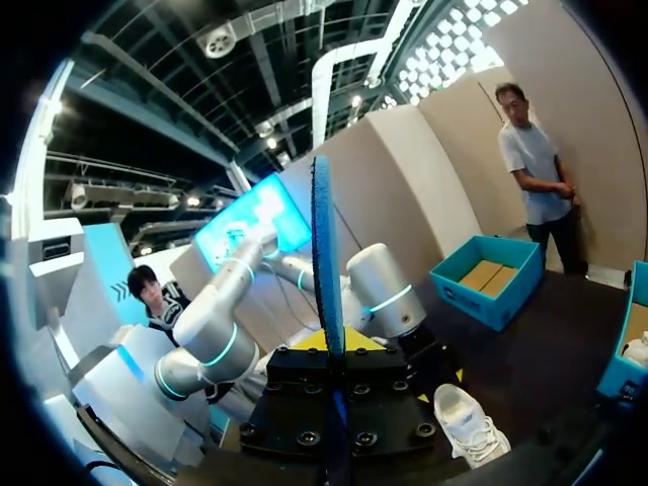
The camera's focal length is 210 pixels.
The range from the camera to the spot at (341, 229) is 2.06 m.
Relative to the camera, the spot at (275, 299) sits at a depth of 2.22 m.
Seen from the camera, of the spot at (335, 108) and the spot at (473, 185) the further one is the spot at (335, 108).
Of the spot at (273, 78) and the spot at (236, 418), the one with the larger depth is the spot at (273, 78).
